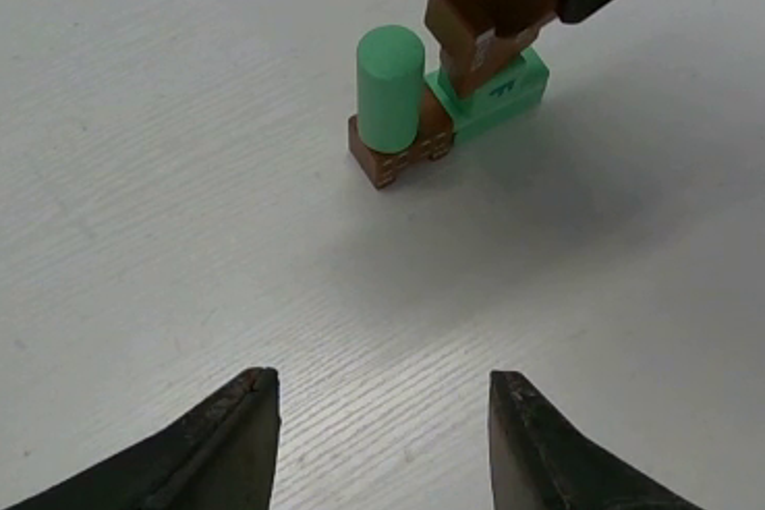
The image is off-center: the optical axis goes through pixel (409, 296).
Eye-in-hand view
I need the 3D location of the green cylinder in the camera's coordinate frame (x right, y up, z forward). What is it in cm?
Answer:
(-0.8, 10.4, 34.4)
